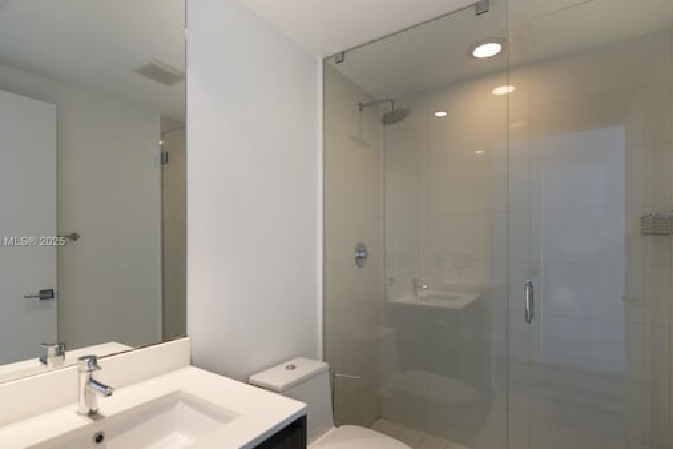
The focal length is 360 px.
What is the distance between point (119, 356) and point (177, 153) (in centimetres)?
72

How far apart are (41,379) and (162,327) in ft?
1.23

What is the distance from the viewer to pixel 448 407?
7.06 feet

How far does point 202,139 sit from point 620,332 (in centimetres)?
226

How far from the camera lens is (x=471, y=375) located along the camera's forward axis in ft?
6.95

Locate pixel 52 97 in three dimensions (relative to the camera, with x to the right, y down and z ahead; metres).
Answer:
(-0.84, -0.37, 1.04)

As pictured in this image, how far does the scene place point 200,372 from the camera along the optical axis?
1.23 meters

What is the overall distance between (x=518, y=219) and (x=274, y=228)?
1.42 metres

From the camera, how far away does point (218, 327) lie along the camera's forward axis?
4.69 ft

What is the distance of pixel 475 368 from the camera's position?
2118 mm

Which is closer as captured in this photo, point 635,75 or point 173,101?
point 173,101

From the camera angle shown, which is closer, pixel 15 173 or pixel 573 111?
pixel 15 173

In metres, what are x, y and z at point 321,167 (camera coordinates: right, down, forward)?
(-0.09, -0.32, 2.08)

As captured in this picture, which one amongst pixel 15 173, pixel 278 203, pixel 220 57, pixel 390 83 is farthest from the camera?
pixel 390 83

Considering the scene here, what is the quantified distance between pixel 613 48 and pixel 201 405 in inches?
99.6

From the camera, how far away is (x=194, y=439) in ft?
3.31

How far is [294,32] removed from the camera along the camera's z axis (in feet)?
6.03

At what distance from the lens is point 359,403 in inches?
84.8

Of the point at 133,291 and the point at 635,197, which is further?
the point at 635,197

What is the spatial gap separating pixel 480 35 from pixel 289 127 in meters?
1.01

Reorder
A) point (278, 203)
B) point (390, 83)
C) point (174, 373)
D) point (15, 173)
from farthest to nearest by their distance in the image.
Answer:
point (390, 83), point (278, 203), point (174, 373), point (15, 173)

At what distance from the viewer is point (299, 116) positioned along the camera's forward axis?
6.37 ft

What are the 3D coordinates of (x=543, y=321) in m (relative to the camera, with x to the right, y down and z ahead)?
(1.17, 0.56, 2.09)
